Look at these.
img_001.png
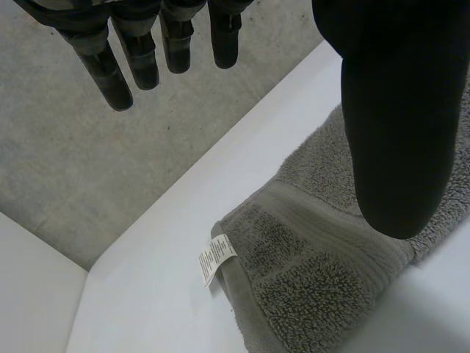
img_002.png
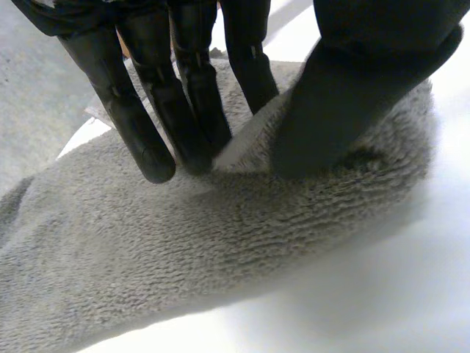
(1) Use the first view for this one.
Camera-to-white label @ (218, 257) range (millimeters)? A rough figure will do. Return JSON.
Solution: {"estimate_mm": 264}
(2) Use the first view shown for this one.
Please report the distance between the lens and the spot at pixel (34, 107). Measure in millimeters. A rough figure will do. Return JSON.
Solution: {"estimate_mm": 561}
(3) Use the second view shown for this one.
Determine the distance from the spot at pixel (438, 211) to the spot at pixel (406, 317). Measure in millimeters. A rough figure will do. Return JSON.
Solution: {"estimate_mm": 42}
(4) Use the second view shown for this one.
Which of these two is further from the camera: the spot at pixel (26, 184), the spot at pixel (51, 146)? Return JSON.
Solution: {"estimate": "spot at pixel (51, 146)"}
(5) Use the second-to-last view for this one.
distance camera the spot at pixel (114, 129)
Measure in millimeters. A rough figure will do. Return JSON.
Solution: {"estimate_mm": 616}
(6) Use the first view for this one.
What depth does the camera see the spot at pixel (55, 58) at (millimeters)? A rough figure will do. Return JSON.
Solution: {"estimate_mm": 555}
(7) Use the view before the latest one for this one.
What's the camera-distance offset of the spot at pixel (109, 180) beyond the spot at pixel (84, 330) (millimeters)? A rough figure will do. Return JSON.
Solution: {"estimate_mm": 208}
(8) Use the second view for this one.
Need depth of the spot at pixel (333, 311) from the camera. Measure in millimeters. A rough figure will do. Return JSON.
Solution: {"estimate_mm": 109}
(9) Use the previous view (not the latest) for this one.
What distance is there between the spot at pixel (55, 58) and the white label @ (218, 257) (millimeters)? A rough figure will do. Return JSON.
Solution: {"estimate_mm": 538}
